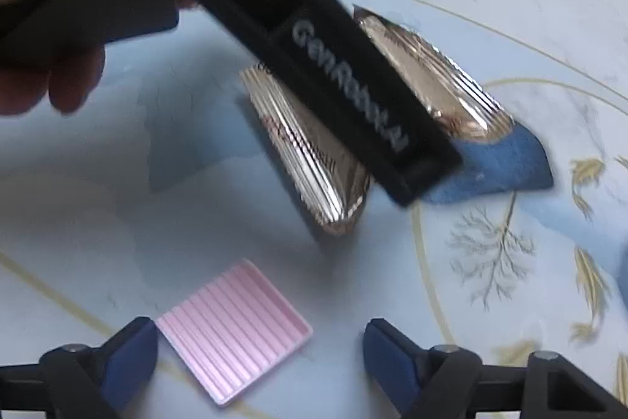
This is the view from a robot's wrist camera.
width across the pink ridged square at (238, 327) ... 4.4 cm
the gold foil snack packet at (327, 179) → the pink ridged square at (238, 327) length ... 6.9 cm
